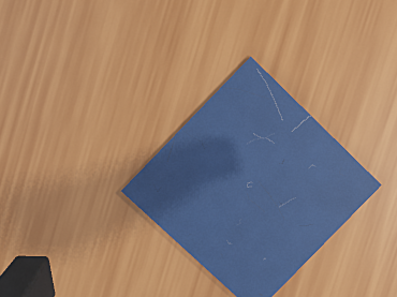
Measured from the fingertips, the tile is four inches away.
